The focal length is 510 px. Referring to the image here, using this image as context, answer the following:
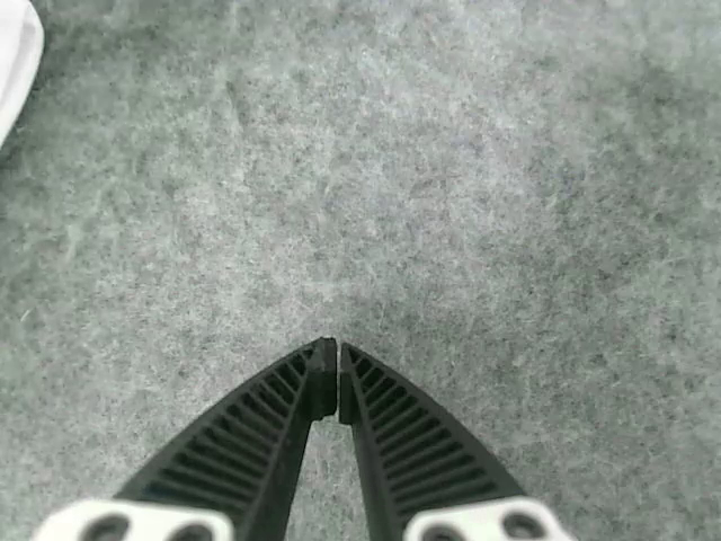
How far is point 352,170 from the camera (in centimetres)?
14.5

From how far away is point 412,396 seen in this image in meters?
0.106

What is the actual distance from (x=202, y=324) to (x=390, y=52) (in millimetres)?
94

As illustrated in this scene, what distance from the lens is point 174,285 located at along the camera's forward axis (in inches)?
5.65

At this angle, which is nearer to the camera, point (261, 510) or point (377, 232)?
point (261, 510)

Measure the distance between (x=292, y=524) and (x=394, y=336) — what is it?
57 mm

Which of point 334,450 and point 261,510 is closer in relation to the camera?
point 261,510

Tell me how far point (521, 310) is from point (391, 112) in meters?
0.067

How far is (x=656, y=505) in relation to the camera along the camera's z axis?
0.132m

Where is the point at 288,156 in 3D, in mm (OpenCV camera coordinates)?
(-24, -33, 146)

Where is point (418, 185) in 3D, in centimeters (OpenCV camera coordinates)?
(1.3, -2.4, 14.3)

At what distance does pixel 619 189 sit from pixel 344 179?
76mm

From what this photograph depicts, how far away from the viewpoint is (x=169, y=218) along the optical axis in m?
0.145

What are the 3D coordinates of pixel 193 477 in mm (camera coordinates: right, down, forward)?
(-28, 33, 80)

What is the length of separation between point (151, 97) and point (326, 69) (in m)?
0.052

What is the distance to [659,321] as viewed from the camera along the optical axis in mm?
136

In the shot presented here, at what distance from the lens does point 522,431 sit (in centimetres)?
13.5

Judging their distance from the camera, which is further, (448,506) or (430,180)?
(430,180)

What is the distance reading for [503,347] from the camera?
13.8 centimetres

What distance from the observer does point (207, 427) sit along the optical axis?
0.092 metres

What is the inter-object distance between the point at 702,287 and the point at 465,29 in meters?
0.097
